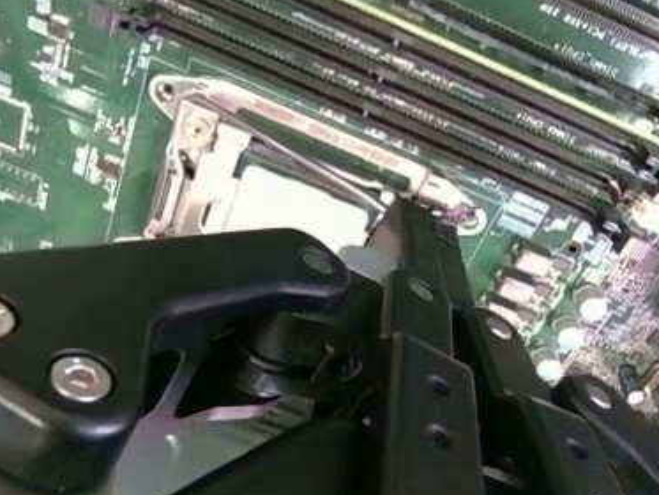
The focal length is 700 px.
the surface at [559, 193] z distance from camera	19.3 centimeters
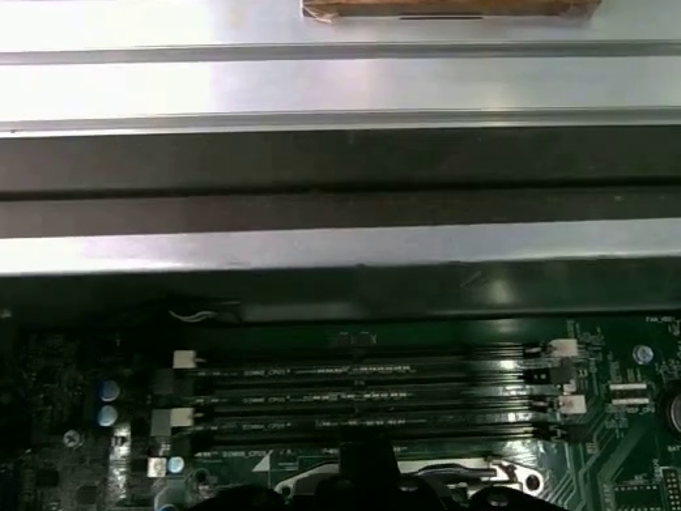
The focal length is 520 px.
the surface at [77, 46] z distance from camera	26.6 centimeters
